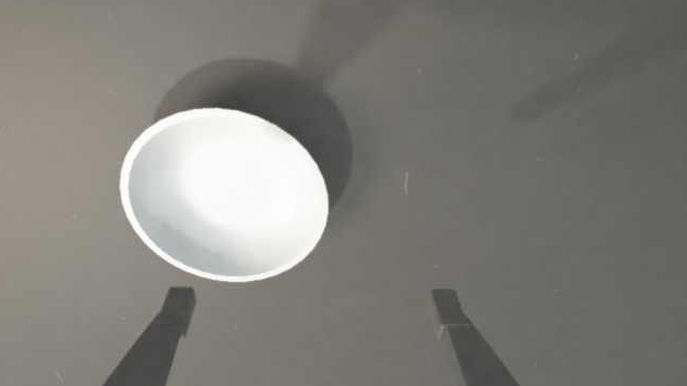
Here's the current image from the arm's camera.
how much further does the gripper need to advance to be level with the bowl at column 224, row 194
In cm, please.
Estimated 6.3 centimetres.
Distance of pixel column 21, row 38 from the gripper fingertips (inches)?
Looks like 5.9 inches.
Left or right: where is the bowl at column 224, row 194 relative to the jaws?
Pretty sure it's left.
